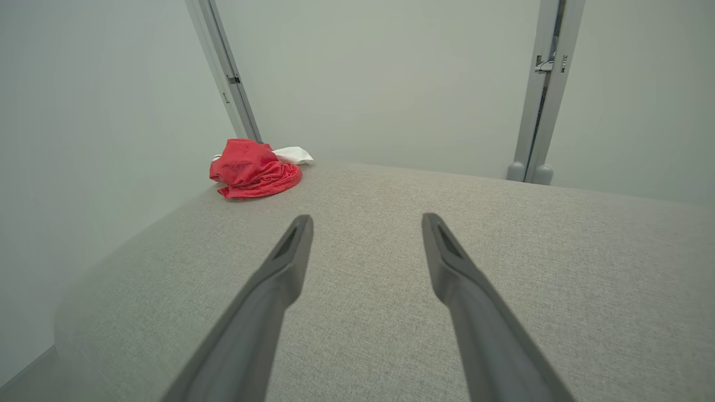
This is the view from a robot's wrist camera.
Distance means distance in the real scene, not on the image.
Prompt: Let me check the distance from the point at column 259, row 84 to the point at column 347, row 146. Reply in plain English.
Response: Roughly 40.8 centimeters.

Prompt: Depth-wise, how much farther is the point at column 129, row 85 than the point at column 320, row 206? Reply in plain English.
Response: Estimated 27.0 centimeters.

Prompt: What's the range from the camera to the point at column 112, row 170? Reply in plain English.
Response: The point at column 112, row 170 sits about 71.0 centimeters away.

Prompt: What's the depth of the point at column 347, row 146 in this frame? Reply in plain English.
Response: About 99.0 centimeters from the camera.

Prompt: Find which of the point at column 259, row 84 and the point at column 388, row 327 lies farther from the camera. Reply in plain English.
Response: The point at column 259, row 84 is farther.

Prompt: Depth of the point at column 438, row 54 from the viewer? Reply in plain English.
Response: I'd say 69.6 centimeters.

